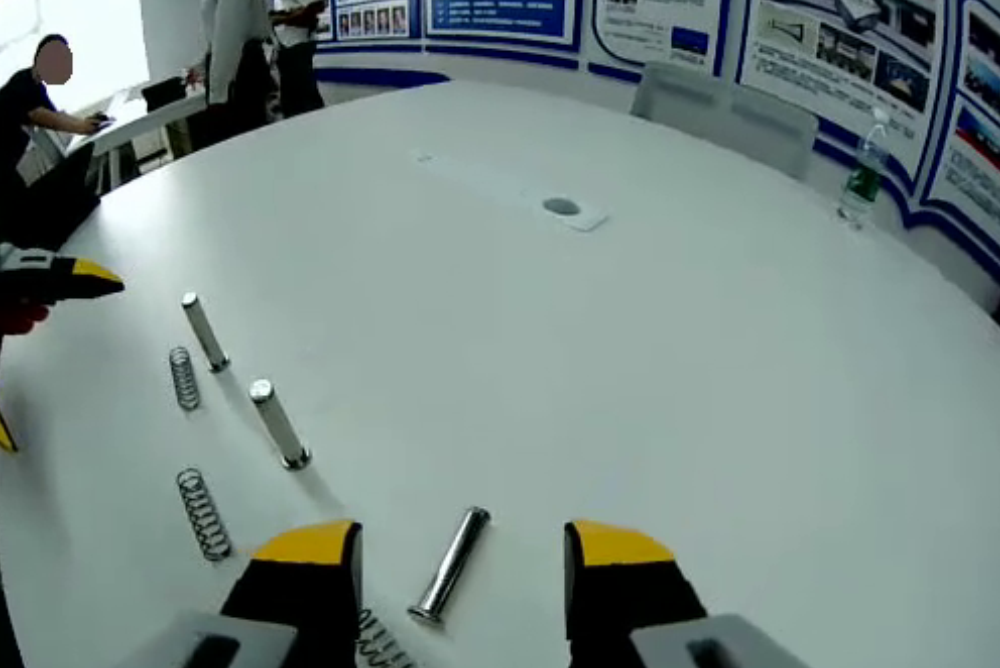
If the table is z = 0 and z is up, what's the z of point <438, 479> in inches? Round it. 0 in
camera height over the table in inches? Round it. 8 in
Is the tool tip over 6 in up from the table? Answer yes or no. no
